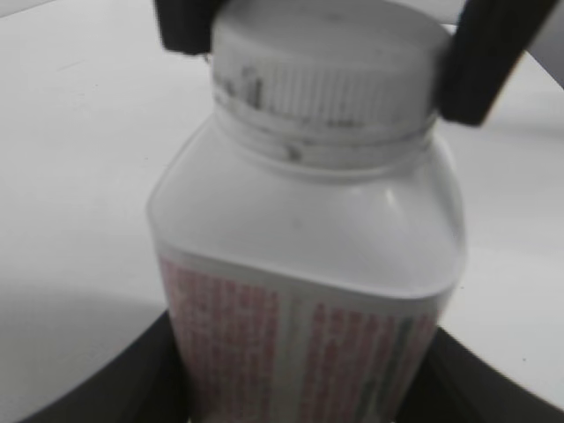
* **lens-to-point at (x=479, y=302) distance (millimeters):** 176
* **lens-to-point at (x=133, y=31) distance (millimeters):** 406
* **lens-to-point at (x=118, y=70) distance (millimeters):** 334
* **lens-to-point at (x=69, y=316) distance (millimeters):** 159
